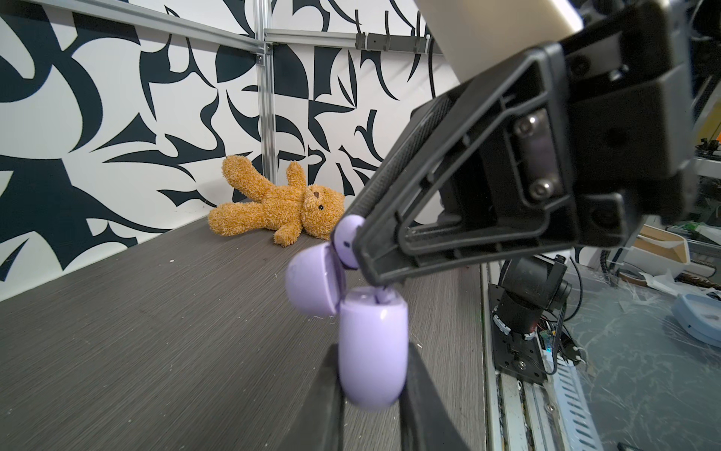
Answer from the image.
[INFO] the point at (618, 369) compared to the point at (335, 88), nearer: the point at (618, 369)
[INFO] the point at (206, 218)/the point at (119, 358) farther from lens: the point at (206, 218)
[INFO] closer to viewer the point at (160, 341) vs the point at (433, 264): the point at (433, 264)
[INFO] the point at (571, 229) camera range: 0.088 meters
